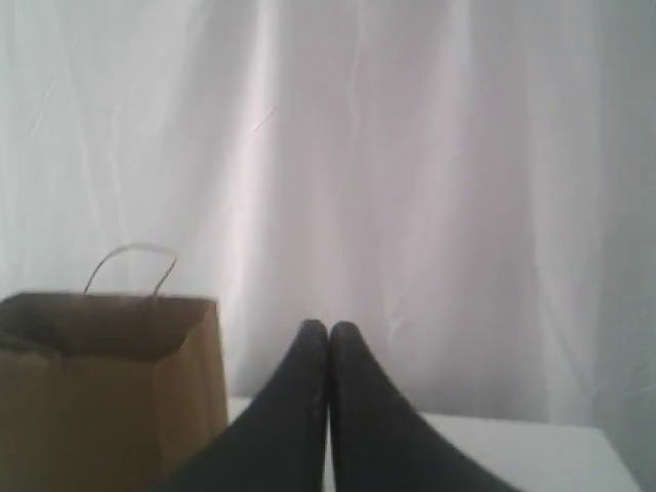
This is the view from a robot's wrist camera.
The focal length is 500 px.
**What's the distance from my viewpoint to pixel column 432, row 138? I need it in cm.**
76.4

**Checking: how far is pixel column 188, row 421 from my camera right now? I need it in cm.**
39.4

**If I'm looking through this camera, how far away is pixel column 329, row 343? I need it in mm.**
102

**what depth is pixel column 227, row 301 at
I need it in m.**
0.878

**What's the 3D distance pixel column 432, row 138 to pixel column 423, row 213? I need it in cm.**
11.5

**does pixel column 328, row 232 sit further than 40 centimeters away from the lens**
Yes

